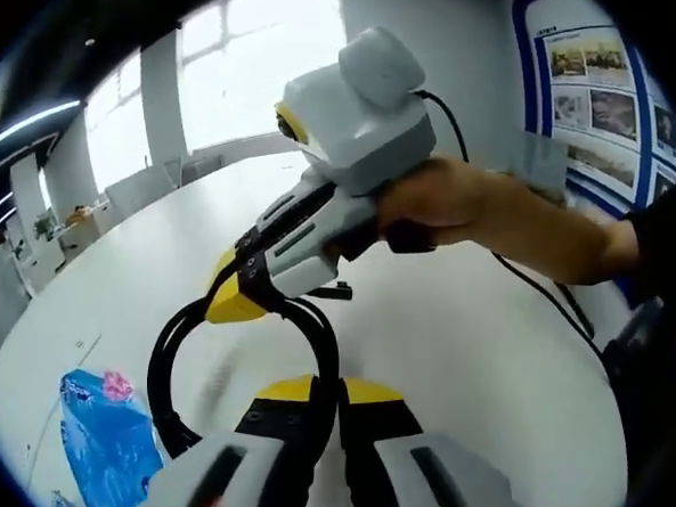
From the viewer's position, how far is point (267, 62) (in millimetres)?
1566

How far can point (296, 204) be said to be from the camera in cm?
15.1

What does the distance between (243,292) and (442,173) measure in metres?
0.129

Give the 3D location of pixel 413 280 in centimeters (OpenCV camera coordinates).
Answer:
(8.3, 3.0, 25.8)

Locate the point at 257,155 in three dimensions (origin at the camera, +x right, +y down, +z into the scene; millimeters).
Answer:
(-744, -915, 2031)

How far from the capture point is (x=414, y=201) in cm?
11.6

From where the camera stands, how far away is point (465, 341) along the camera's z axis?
0.587ft

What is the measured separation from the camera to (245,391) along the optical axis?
0.505ft

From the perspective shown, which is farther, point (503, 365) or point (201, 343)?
point (201, 343)

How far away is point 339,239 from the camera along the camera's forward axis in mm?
121

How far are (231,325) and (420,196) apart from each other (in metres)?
0.204

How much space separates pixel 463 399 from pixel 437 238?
11.7 cm

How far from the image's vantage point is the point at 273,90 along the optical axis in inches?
67.44

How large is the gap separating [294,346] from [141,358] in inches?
6.73

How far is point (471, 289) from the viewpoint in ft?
0.767

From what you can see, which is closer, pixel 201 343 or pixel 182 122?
pixel 201 343

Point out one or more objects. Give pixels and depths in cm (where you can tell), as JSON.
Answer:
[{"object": "poster wall", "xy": [612, 103]}, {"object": "blue tissue pack", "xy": [105, 439]}, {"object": "black cable", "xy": [160, 369]}, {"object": "white table", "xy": [465, 328], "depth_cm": 19.1}]
